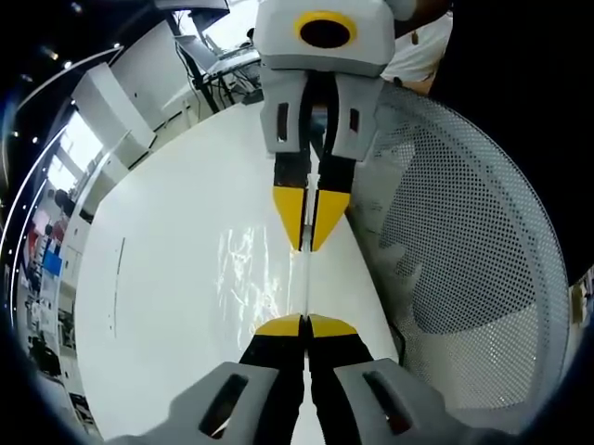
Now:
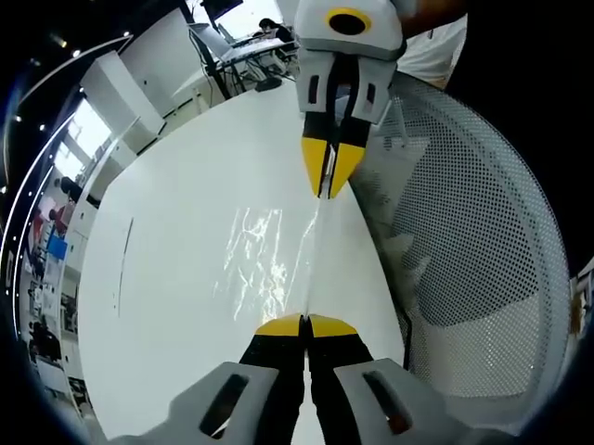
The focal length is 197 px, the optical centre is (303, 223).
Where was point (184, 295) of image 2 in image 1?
[178, 314]
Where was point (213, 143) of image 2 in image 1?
[201, 159]
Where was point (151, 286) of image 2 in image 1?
[146, 306]
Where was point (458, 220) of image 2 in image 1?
[448, 231]
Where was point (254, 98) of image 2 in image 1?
[241, 112]
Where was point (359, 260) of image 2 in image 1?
[349, 275]
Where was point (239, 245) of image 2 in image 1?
[229, 265]
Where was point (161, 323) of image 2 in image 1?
[158, 341]
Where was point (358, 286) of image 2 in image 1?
[349, 302]
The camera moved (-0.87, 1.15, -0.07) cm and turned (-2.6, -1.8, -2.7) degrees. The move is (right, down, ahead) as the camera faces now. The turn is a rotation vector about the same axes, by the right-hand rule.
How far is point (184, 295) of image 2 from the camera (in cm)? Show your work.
Same point in image 1: (178, 314)
Lens distortion: too large to triangulate
Depth by eye ≈ 27.0 cm
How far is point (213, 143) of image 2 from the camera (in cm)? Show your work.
Same point in image 1: (201, 159)
Lens distortion: too large to triangulate
Depth by eye ≈ 46.8 cm
